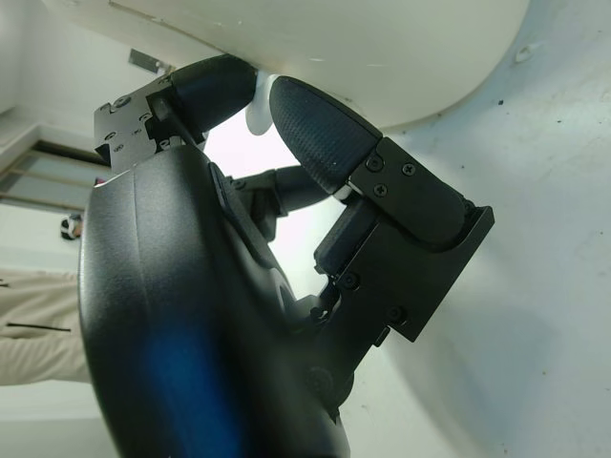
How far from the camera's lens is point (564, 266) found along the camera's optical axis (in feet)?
0.345

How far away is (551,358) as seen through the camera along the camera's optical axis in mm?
105

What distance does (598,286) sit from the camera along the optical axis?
9.6 centimetres

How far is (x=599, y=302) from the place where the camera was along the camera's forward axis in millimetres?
96

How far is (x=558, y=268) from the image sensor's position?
0.106 m

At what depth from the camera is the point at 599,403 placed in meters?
0.091

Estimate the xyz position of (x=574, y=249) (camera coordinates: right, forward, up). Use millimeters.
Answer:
(102, 103, -10)

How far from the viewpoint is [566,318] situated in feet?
0.337

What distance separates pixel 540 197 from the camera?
11.4 centimetres

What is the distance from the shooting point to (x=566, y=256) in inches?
4.13
